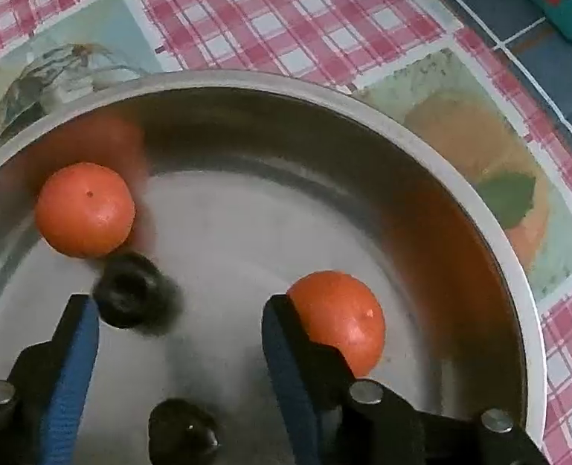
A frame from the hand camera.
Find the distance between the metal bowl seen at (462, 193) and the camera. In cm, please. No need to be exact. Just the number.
14
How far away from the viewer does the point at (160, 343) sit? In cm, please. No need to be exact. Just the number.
16
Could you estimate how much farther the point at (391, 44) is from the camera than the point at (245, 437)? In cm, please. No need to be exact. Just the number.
4
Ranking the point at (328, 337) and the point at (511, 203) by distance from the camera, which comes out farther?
point at (511, 203)
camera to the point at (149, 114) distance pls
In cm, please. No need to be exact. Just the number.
16
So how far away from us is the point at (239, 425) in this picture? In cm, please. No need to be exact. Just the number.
15
